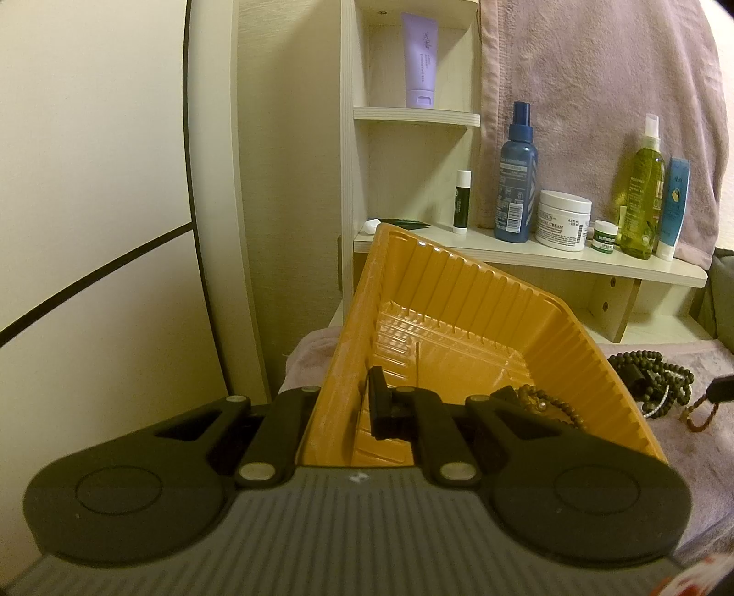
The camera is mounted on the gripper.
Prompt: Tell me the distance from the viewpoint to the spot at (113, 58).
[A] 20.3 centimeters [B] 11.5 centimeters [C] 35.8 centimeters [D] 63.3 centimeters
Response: [A]

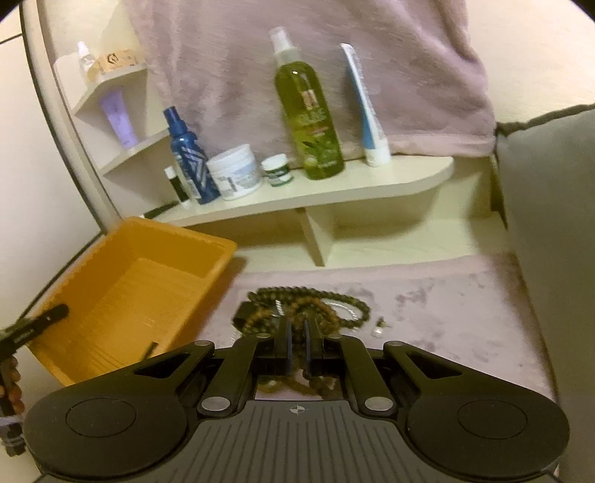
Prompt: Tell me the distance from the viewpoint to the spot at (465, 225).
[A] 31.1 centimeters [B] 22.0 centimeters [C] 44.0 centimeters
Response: [A]

